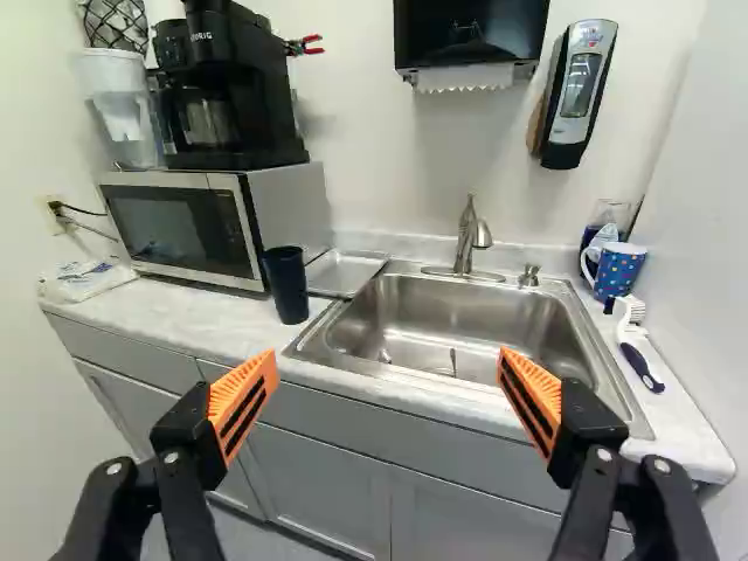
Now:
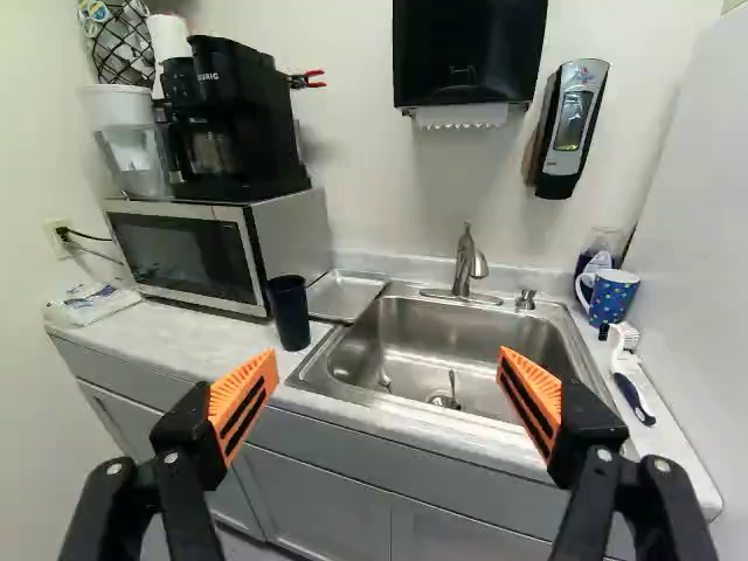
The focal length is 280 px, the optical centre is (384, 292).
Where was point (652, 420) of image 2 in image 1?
[661, 387]
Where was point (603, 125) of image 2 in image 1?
[612, 89]
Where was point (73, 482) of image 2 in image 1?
[71, 462]
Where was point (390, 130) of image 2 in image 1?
[391, 100]
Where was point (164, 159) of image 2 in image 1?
[157, 129]
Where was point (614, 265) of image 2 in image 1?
[620, 238]
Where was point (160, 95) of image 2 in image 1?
[153, 63]
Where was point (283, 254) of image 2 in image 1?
[281, 227]
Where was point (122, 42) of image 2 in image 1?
[113, 10]
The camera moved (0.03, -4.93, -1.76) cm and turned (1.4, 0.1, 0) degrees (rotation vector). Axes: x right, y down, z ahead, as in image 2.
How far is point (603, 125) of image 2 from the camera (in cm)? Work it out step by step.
Same point in image 1: (612, 89)
Lens distortion: small
Corrected for the turn = (612, 89) rotated by (-1.4, -0.1, 0) degrees = (607, 100)
Disparity in y = 100 - 125 = -25 px
Pixels from centre = 100 - 292 = -192 px
Depth = (focal length * move down - pixels from centre * move ahead) / disparity = (280 * (-4.93) - (-192) * (-1.76)) / (-25) = (-1380.4 - 337.92) / (-25) = -1718.32 / (-25) = 68.7 cm
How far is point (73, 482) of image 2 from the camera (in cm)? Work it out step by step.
Same point in image 1: (71, 462)
Lens distortion: too large to triangulate
Depth by eye ~ 87.5 cm
